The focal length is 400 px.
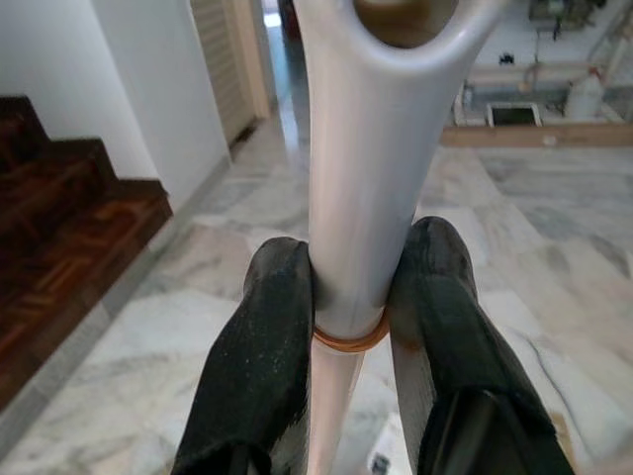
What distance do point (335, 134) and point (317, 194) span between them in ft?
0.047

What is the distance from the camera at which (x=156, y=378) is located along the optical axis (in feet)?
3.457

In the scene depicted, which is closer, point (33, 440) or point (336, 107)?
point (336, 107)

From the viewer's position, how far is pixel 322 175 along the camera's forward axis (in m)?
0.071

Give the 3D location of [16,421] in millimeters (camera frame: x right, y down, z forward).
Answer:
(-718, 434, 948)

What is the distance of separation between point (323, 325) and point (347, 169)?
0.153 feet

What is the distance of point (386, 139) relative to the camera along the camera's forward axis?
2.41 inches

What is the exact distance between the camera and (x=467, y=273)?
0.083 m

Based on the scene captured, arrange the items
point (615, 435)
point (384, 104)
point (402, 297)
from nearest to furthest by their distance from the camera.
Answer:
point (384, 104) < point (402, 297) < point (615, 435)

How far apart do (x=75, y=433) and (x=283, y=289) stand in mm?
1152

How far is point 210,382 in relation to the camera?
0.195ft

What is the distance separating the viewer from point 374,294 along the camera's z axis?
90 mm

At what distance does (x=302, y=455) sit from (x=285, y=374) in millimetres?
24

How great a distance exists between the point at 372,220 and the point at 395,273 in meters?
0.021

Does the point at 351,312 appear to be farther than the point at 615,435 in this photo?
No

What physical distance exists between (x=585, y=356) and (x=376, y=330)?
3.669 ft

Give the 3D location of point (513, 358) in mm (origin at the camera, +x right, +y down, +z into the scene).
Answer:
(31, 19, 64)

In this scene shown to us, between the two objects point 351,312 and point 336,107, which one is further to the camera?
point 351,312

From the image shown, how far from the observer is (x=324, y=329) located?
3.95 inches

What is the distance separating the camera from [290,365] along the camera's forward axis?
0.198ft

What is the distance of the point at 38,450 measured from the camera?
0.935 metres

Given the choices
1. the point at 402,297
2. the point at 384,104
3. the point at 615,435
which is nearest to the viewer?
the point at 384,104

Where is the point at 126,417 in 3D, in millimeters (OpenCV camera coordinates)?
(-475, 440, 977)
